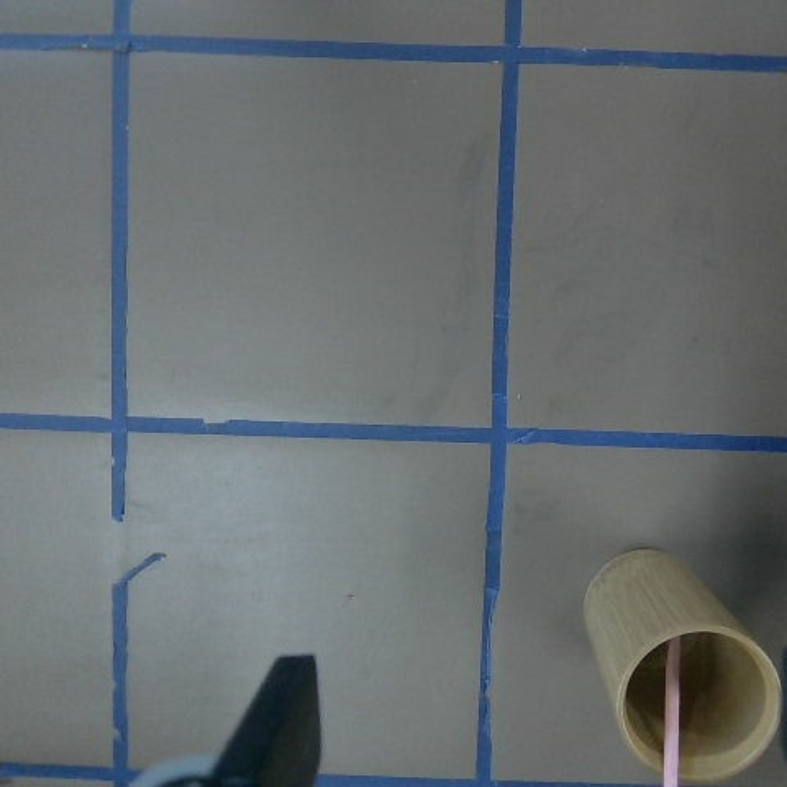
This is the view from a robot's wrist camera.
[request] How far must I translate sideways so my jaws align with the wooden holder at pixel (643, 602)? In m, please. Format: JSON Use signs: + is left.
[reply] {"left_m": -0.072}
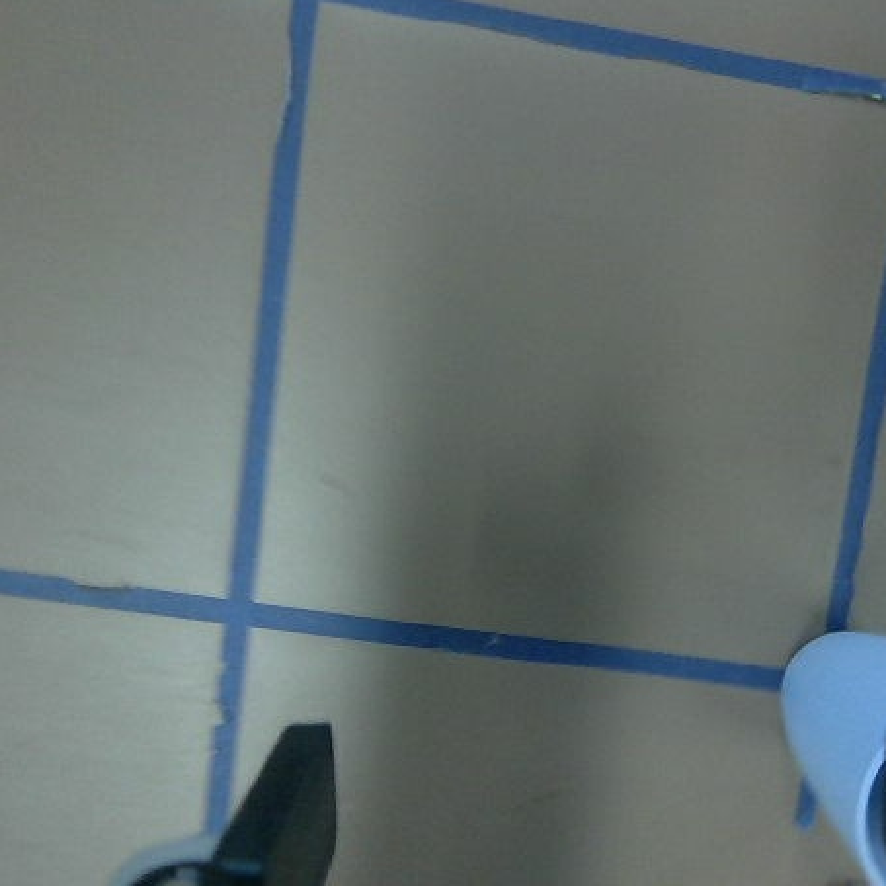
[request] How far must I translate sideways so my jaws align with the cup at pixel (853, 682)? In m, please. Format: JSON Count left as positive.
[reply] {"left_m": -0.103}
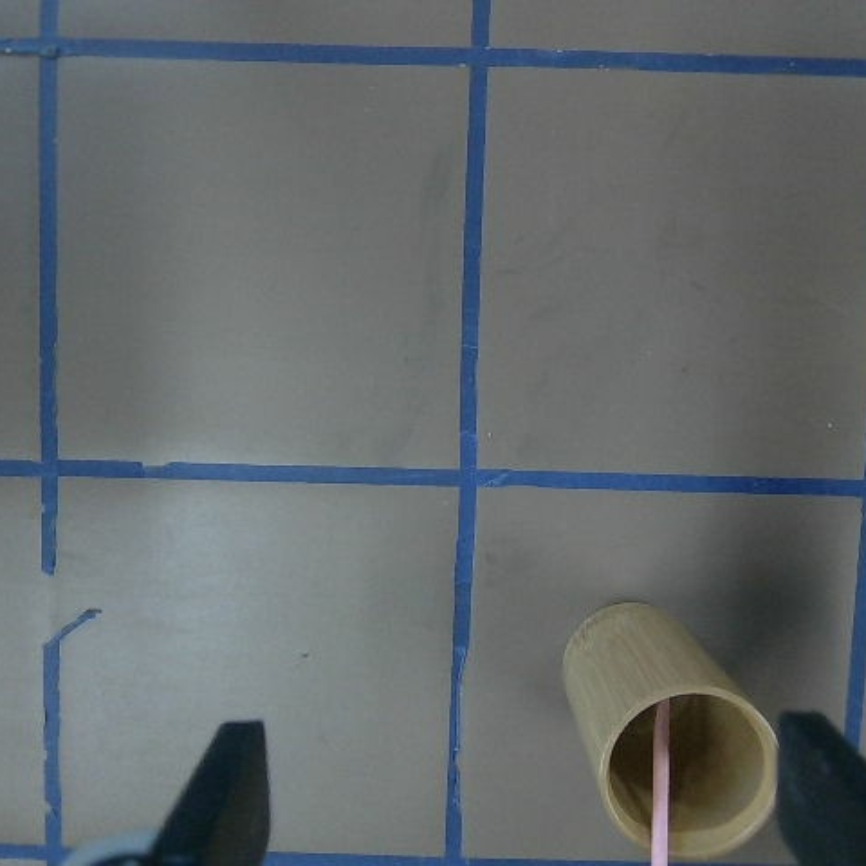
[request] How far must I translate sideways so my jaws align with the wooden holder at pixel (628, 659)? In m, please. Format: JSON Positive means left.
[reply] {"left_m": -0.074}
